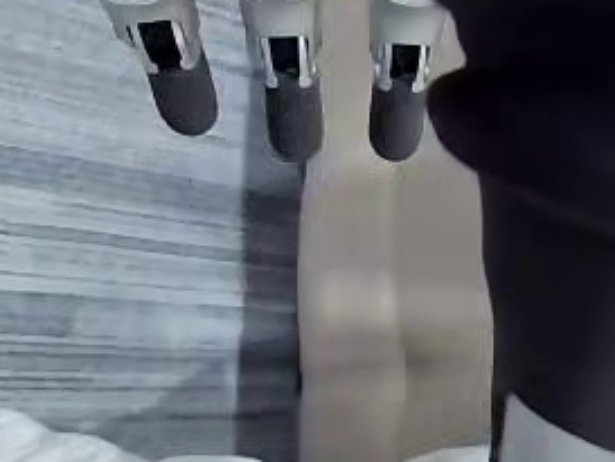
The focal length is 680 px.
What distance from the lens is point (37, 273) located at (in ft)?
1.818

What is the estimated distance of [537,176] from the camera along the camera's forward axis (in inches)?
2.60

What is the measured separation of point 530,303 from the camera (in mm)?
75

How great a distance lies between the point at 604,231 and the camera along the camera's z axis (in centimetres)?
6.3

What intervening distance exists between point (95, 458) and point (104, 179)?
0.216 m

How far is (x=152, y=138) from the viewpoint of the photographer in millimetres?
606

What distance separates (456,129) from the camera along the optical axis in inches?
2.97

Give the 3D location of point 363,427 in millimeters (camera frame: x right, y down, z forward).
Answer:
(51, 173, 598)

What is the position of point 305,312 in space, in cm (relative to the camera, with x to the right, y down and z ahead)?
(0.0, 7.2, 60.9)

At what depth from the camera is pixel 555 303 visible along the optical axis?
0.233 feet

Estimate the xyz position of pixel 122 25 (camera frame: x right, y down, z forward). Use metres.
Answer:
(-0.037, -0.043, 0.151)

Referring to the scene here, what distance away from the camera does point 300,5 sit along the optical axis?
0.154m

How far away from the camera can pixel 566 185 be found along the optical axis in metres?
0.063

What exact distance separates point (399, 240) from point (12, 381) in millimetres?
329
